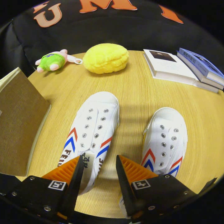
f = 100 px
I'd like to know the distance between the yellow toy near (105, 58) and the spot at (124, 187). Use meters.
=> 0.329 m
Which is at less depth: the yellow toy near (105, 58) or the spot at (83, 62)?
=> The yellow toy near (105, 58)
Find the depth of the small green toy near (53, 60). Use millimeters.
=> 365 mm
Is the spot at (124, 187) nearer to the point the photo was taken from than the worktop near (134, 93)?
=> Yes
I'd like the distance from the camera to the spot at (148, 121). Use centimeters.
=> 22.3 cm
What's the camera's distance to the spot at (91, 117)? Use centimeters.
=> 18.0 cm
